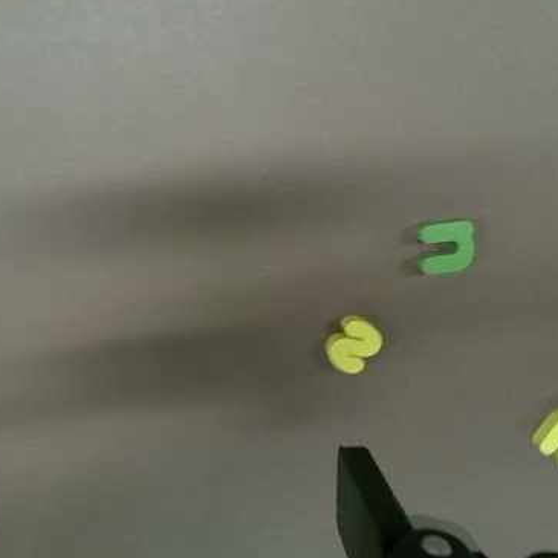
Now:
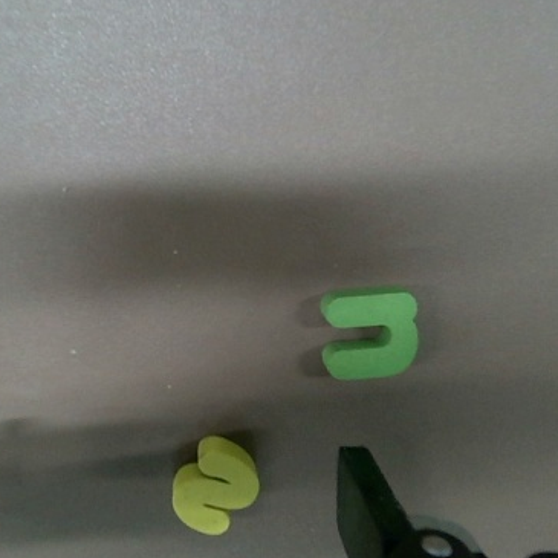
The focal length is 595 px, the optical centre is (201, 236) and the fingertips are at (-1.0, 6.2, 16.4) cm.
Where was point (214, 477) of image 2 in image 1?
[353, 337]
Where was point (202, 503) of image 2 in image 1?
[346, 354]
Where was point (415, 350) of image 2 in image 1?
[473, 255]
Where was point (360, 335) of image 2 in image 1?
[439, 248]
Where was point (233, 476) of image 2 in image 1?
[365, 335]
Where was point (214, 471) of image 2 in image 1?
[353, 333]
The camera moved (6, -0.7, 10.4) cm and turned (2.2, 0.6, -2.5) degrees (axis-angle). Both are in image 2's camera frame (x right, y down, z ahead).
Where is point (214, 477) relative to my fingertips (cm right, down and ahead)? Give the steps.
Same point in image 1: (353, 337)
Lens distortion: small
With the camera's turn undone = (353, 337) rotated by (-2.2, -0.6, 2.5) degrees = (342, 367)
Disparity in x = 342 − 214 = 128 px
Pixels from centre = 342 − 201 = 141 px
Depth = (focal length × move right − pixels from centre × move ahead) / disparity = (595 × 6 − 141 × 10.4) / 128 = (3570 − 1466.4) / 128 = 2103.6 / 128 = 16.4 cm
Right of the camera = (x − centre x) × depth / focal length = (214 − 201) × 16.4 / 595 = 0.4 cm
Down from the camera = (y − centre y) × depth / focal length = (477 − 236) × 16.4 / 595 = 6.6 cm
From the fingertips = (right, down, depth) − fingertips = (0.4, 6.6, 16.4) − (-1.0, 6.2, 16.4) = (1.4, 0.4, 0.0) cm
Between the fingers? yes
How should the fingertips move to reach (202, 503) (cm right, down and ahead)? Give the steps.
Same point in image 1: (346, 354)
Lens distortion: small
With the camera's turn undone = (346, 354) rotated by (-2.2, -0.6, 2.5) degrees = (335, 384)
Disparity in x = 335 − 202 = 133 px
Pixels from centre = 335 − 201 = 134 px
Depth = (focal length × move right − pixels from centre × move ahead) / disparity = (595 × 6 − 134 × 10.4) / 133 = (3570 − 1393.6) / 133 = 2176.4 / 133 = 16.4 cm
Right of the camera = (x − centre x) × depth / focal length = (202 − 201) × 16.4 / 595 = 0.0 cm
Down from the camera = (y − centre y) × depth / focal length = (503 − 236) × 16.4 / 595 = 7.4 cm
From the fingertips = (right, down, depth) − fingertips = (0.0, 7.4, 16.4) − (-1.0, 6.2, 16.4) = (1.0, 1.2, 0.0) cm
Between the fingers? maybe
